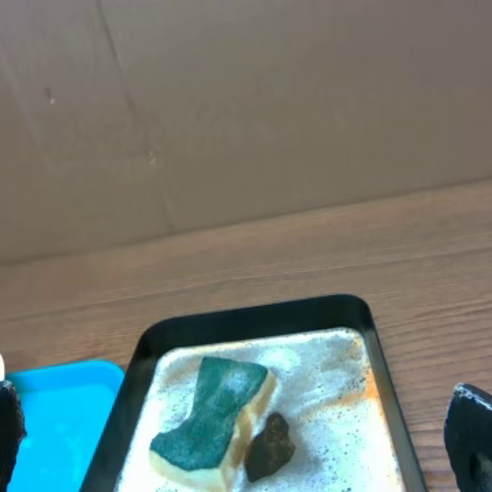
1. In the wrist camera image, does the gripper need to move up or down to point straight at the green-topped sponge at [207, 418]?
Down
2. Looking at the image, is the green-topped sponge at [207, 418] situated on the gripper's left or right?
Left
